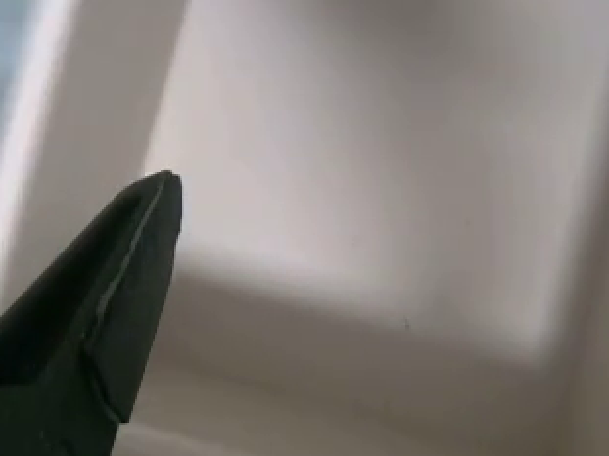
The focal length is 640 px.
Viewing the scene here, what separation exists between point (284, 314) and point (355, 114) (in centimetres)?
14.6

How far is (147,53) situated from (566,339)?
0.330 m

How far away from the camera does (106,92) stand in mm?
392

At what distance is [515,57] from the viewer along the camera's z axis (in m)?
0.424

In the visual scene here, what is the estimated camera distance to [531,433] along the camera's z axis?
0.419m

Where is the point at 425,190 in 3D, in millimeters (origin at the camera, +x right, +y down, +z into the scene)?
(85, -26, 435)

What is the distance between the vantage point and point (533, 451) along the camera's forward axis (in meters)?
0.416

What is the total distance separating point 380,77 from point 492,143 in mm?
90

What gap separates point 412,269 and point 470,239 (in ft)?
0.147

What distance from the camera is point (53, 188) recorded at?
36.8 centimetres

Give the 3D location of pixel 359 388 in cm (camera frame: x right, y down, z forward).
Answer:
(3.9, 10.9, 43.8)

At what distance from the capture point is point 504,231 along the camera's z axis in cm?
42.5

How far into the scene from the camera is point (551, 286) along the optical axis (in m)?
0.416

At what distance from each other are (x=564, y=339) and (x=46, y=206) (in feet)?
1.066

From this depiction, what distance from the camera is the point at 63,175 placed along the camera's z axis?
1.229 feet

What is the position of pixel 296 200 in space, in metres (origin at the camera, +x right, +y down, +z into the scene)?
(-0.004, -0.019, 0.446)

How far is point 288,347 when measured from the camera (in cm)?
44.5

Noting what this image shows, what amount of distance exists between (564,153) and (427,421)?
8.08 inches
